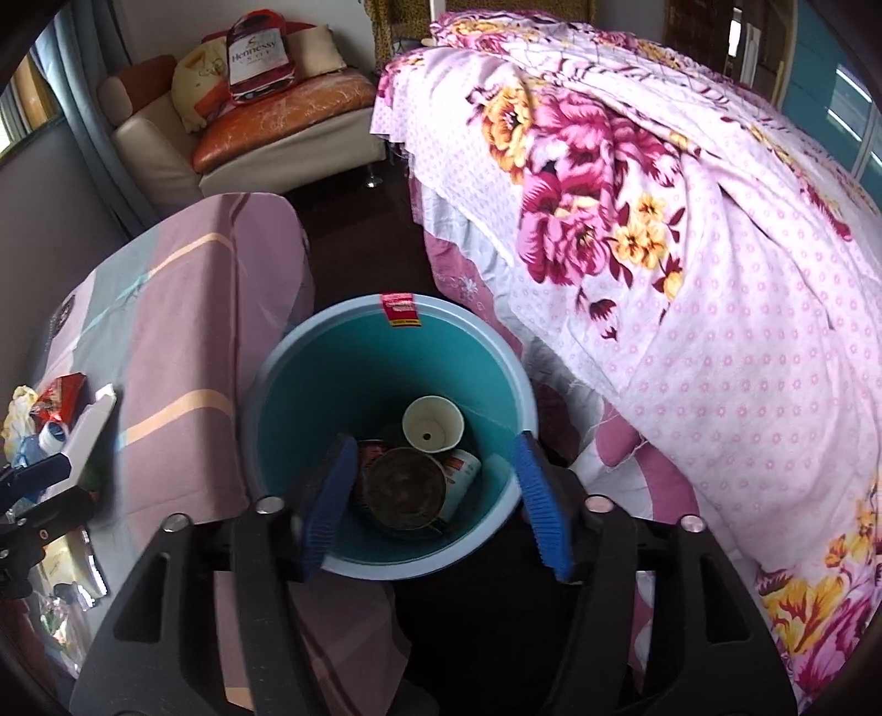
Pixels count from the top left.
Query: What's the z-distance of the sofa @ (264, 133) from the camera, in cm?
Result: 78.1 centimeters.
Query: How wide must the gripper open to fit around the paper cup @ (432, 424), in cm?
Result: 7.7 centimeters.
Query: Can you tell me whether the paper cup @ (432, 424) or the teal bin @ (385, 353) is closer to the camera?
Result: The teal bin.
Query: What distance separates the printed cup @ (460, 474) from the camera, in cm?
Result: 40.4 centimeters.
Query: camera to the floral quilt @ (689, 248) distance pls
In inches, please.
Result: 6.2 inches.
